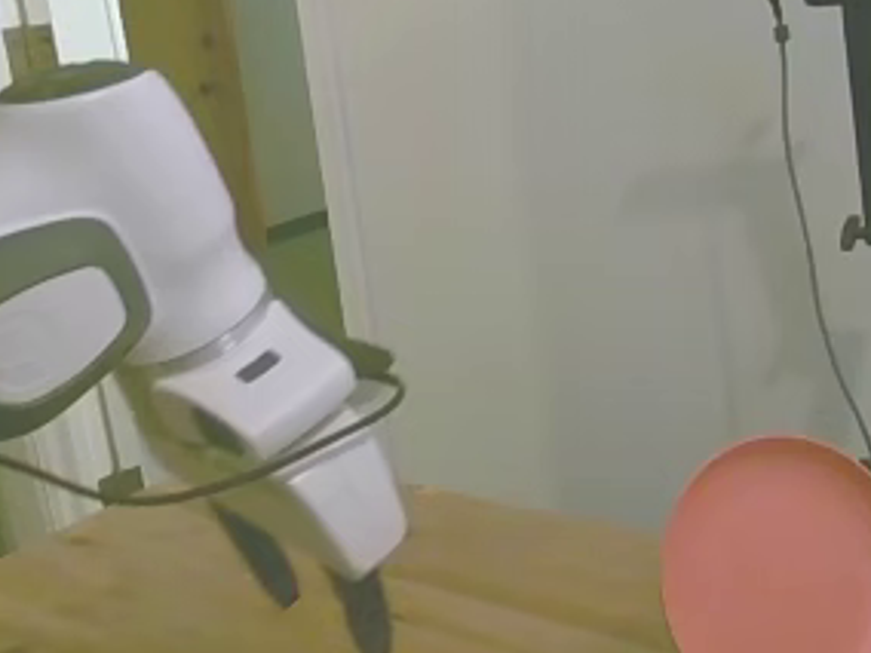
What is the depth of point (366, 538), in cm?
56.7
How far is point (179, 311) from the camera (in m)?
0.55
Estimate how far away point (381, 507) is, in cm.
57.1
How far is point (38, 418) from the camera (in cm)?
50.4
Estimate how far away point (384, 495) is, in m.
0.57
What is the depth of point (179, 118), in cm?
53.6
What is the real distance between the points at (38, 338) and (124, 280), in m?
0.04
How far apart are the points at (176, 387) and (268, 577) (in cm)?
19.9
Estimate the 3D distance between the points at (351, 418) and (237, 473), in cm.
8.7
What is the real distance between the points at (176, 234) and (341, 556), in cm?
16.9
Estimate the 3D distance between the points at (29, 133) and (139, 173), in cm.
4.8
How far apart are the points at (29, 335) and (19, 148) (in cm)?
7.9
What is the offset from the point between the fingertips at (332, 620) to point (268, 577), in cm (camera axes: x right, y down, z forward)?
-3.9, -2.2, 1.4
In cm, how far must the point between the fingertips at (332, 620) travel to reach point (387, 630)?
5.1
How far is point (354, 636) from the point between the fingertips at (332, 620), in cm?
5.3
